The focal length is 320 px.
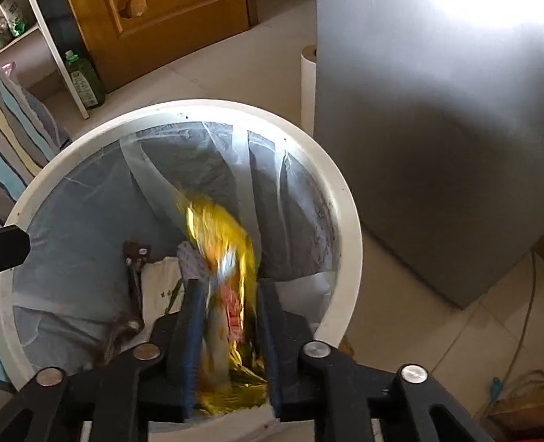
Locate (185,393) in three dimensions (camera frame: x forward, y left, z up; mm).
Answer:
(66, 19, -41)

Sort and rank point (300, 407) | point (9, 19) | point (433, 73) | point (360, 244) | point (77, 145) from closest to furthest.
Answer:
1. point (300, 407)
2. point (360, 244)
3. point (77, 145)
4. point (433, 73)
5. point (9, 19)

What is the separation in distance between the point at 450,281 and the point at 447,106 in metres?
0.335

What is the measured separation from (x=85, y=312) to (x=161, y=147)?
0.154 m

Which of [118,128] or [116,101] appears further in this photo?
[116,101]

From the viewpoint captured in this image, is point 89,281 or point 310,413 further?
point 89,281

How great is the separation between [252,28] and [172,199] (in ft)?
4.775

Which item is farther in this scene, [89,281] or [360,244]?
[89,281]

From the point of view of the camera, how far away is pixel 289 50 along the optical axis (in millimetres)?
1237

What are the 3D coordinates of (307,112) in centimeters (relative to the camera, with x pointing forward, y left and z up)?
(83.4, -10.0, 29.1)

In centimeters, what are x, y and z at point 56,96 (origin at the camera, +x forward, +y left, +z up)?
(114.0, 96.4, 57.0)

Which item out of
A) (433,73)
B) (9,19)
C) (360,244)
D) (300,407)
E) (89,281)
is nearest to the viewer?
(300,407)

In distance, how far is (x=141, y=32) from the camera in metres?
1.037

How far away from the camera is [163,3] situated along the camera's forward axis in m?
1.013

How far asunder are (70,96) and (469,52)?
143.2 centimetres

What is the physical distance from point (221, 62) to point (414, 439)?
1349 mm

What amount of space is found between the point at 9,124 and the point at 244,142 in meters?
0.335

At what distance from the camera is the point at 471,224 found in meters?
0.434

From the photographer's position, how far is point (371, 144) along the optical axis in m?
0.525

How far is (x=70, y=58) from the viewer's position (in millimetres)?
893

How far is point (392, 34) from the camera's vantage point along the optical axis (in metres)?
0.357

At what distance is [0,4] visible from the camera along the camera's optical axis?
650 mm

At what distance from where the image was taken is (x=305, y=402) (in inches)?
2.62
